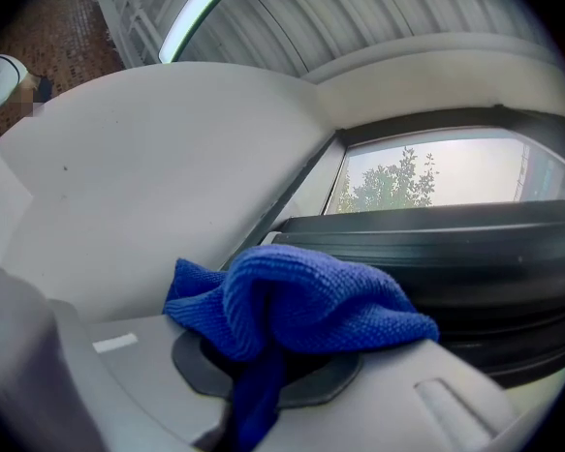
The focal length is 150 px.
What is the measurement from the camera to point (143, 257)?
4.02 inches

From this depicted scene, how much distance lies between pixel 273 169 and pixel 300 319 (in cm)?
25.2

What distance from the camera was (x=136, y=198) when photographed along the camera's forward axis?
99 millimetres

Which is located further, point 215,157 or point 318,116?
point 318,116

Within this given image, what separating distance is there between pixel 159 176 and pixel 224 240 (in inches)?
4.12

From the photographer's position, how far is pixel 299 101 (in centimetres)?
40.1

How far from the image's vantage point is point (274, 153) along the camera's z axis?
27.0cm

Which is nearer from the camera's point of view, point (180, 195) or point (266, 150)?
point (180, 195)

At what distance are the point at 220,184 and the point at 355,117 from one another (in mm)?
827

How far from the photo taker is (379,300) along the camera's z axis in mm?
59

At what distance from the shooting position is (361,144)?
654 mm

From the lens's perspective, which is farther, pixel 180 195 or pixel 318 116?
pixel 318 116

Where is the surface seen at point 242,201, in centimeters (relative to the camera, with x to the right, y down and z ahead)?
(-5.7, -3.5, 20.3)

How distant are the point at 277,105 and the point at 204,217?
322 millimetres

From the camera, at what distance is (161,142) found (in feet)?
0.379

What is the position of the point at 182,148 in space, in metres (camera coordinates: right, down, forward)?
(-0.114, -0.091, 0.136)

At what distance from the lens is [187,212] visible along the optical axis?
14.1cm

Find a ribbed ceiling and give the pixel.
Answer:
(350, 20)
